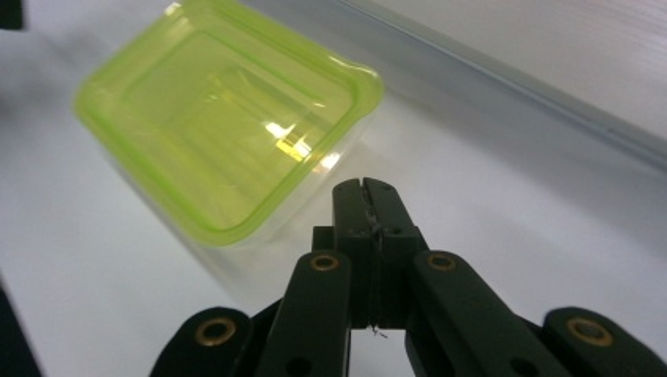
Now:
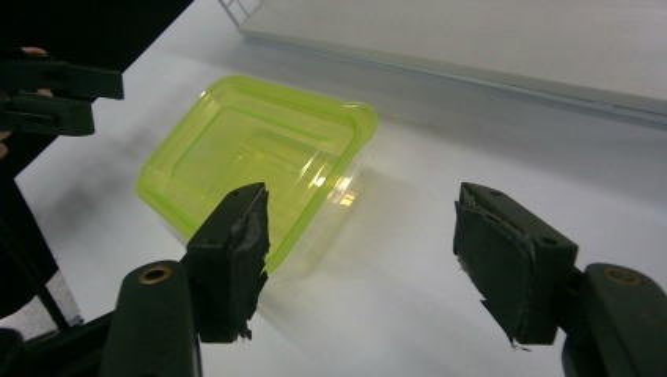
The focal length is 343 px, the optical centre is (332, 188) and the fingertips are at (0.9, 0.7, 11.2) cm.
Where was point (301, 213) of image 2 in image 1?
[281, 181]
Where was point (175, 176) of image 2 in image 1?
[125, 100]
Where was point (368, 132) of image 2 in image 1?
[370, 104]
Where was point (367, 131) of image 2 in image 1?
[369, 102]
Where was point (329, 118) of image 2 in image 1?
[327, 76]
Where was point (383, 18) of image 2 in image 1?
out of view
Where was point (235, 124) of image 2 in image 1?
[211, 57]
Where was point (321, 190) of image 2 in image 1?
[307, 160]
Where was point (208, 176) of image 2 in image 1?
[165, 108]
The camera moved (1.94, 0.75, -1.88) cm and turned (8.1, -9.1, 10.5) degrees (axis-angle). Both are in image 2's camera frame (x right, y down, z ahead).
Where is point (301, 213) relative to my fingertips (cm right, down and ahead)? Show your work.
Same point in image 1: (281, 181)
Lens distortion: small
Without the rotation = (281, 181) rotated by (-8.1, 9.1, -10.5) degrees = (339, 234)
Shift in x = 339 − 301 = 38 px
Pixels from centre = 339 − 332 = 7 px
Depth = (focal length × move right − pixels from centre × move ahead) ÷ shift = (343 × 1.94 − 7 × (-1.88)) ÷ 38 = (665.42 − (-13.16)) ÷ 38 = 678.58 ÷ 38 = 17.9 cm
Right of the camera = (x − centre x) × depth ÷ focal length = (301 − 332) × 17.9 ÷ 343 = -1.6 cm
Down from the camera = (y − centre y) × depth ÷ focal length = (213 − 188) × 17.9 ÷ 343 = 1.3 cm
From the fingertips = (right, down, depth) − fingertips = (-1.6, 1.3, 17.9) − (0.9, 0.7, 11.2) = (-2.5, 0.6, 6.7) cm
Is that point where the fingertips would close? no
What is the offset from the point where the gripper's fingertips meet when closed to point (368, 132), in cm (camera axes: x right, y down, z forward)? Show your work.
Same point in image 1: (370, 104)
Lens distortion: small
Without the rotation = (370, 104) rotated by (-8.1, 9.1, -10.5) degrees = (413, 142)
Shift in x = 413 − 368 = 45 px
Pixels from centre = 413 − 332 = 81 px
Depth = (focal length × move right − pixels from centre × move ahead) ÷ shift = (343 × 1.94 − 81 × (-1.88)) ÷ 45 = (665.42 − (-152.28)) ÷ 45 = 817.7 ÷ 45 = 18.2 cm
Right of the camera = (x − centre x) × depth ÷ focal length = (368 − 332) × 18.2 ÷ 343 = 1.9 cm
Down from the camera = (y − centre y) × depth ÷ focal length = (132 − 188) × 18.2 ÷ 343 = -3.0 cm
From the fingertips = (right, down, depth) − fingertips = (1.9, -3.0, 18.2) − (0.9, 0.7, 11.2) = (1.0, -3.7, 7.0) cm
Is that point where the fingertips would close? no
